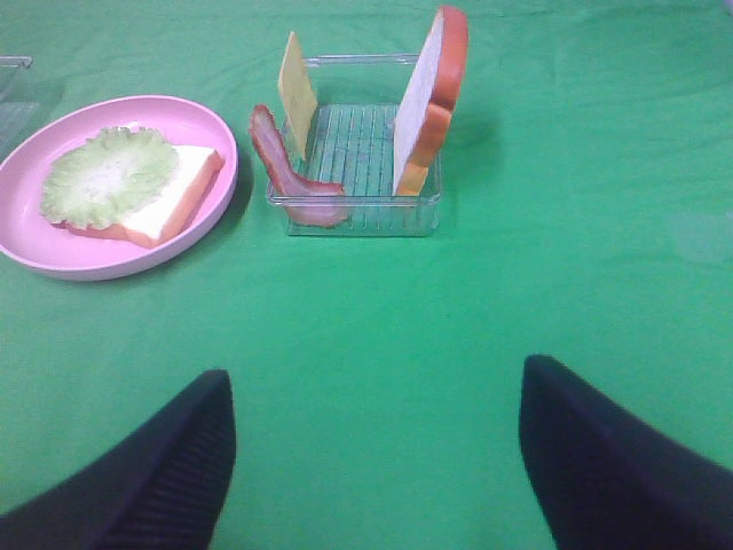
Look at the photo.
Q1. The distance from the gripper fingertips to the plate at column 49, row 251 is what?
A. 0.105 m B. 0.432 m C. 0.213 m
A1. B. 0.432 m

